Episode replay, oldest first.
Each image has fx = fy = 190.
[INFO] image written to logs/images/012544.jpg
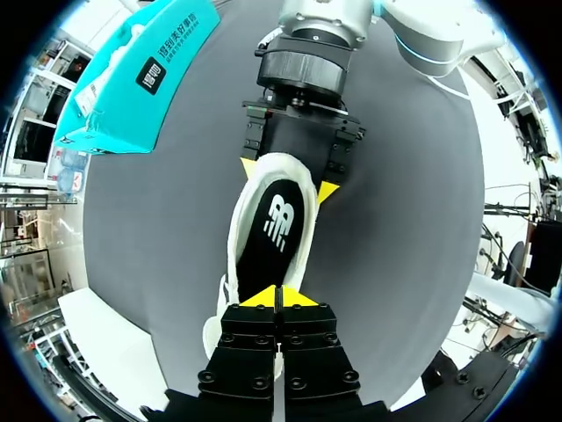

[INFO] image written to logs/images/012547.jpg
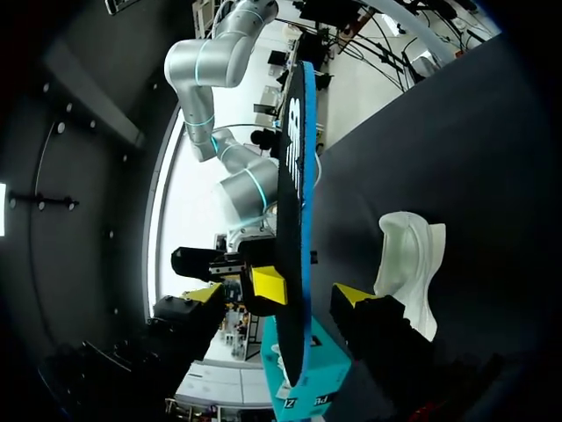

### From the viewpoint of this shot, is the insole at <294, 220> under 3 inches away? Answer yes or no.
no

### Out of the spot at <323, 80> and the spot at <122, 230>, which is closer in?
the spot at <122, 230>

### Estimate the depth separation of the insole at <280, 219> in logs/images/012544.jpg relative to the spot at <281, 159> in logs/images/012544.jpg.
about 2.5 inches

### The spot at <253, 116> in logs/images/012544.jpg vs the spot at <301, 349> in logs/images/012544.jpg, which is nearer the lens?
the spot at <301, 349> in logs/images/012544.jpg

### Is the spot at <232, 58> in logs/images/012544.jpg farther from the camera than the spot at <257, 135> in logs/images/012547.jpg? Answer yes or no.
no

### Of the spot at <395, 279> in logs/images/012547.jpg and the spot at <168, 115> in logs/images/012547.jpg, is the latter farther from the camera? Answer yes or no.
yes

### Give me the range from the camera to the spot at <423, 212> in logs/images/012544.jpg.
about 9.1 inches

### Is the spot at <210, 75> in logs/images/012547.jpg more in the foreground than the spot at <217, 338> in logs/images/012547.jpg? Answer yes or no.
yes

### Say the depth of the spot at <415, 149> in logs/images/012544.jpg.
about 9.0 inches

